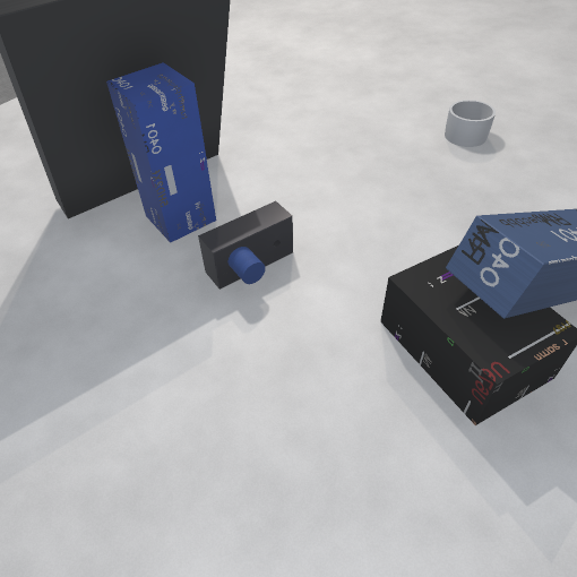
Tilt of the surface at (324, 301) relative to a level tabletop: 0°
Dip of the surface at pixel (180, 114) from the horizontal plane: 90°
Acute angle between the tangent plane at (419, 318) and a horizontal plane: 90°
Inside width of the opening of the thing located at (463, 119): 3.4 centimetres
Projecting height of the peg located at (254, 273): 1.9 centimetres
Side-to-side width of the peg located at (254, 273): 1.7 centimetres
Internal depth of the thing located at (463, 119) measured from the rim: 2.3 centimetres
